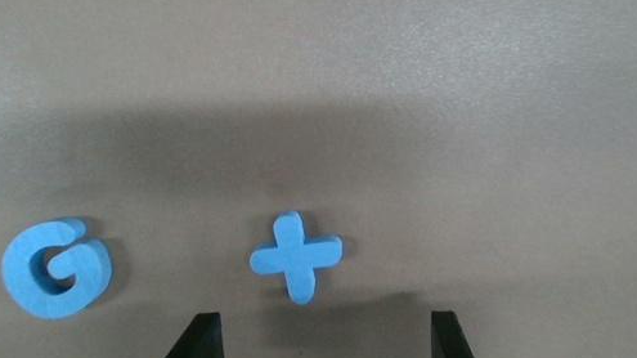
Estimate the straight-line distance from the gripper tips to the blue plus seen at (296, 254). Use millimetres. 28
